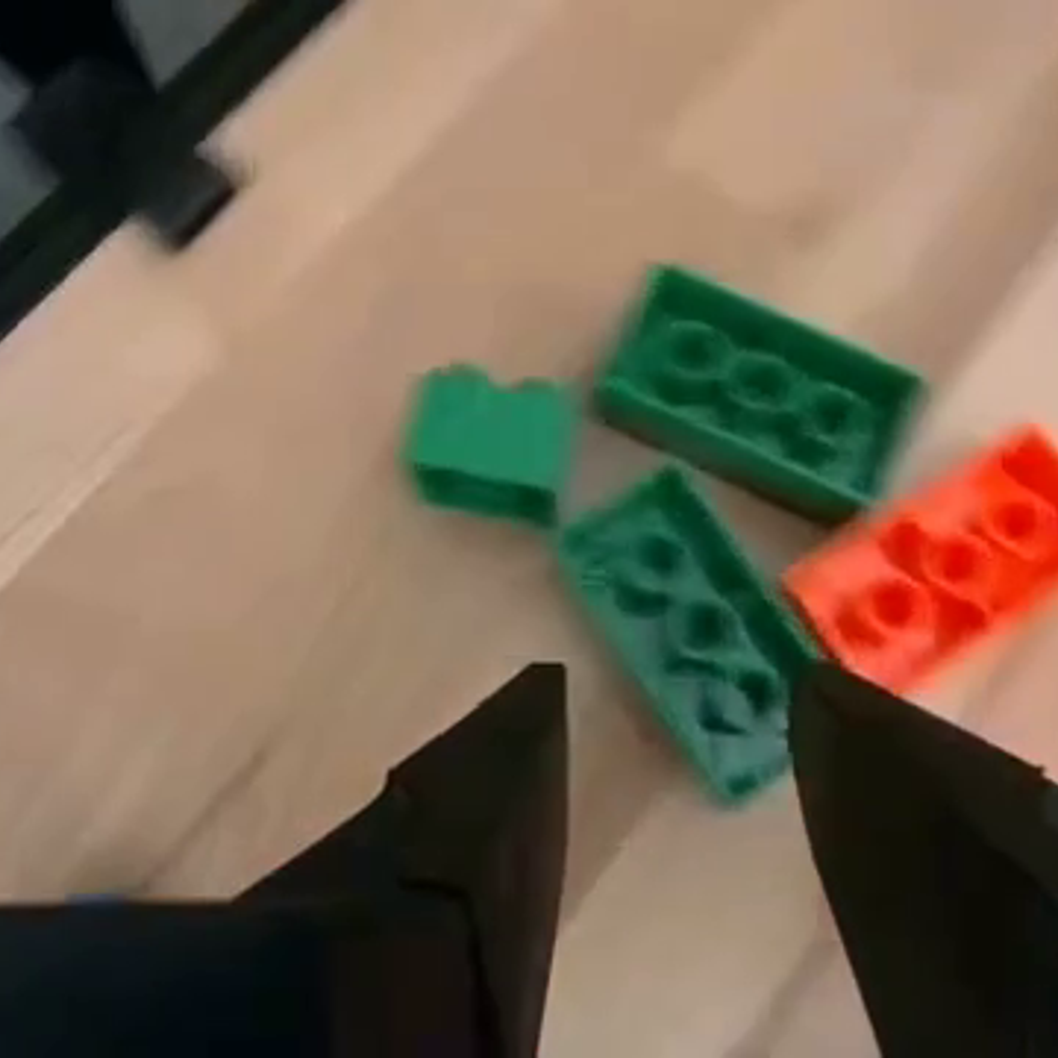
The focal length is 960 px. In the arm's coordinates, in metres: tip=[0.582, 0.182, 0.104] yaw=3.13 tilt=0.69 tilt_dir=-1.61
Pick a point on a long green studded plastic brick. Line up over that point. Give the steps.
Long green studded plastic brick: pixel (689, 636)
Where the gripper would land: (632, 770)
Offset right in the image ≈ 0.011 m
Offset up in the image ≈ 0.025 m
Image right, in the arm's axes = (cos(yaw), sin(yaw)) = (cos(3.13), sin(3.13)) = (-1.000, 0.012)
Image up, in the arm's axes = (-sin(yaw), cos(yaw)) = (-0.012, -1.000)
Move = offset right × image right + offset up × image up = 0.011 × (-1.000, 0.012) + 0.025 × (-0.012, -1.000) = (-0.011, -0.025) m
Target = tip + move = (0.582, 0.182) + (-0.011, -0.025) = (0.571, 0.157) m
Distance to move = √((-0.011)² + (-0.025)²) = 0.027 m
Lined up before moving (within 0.02 m)? 0.027 ≥ 0.02, so no
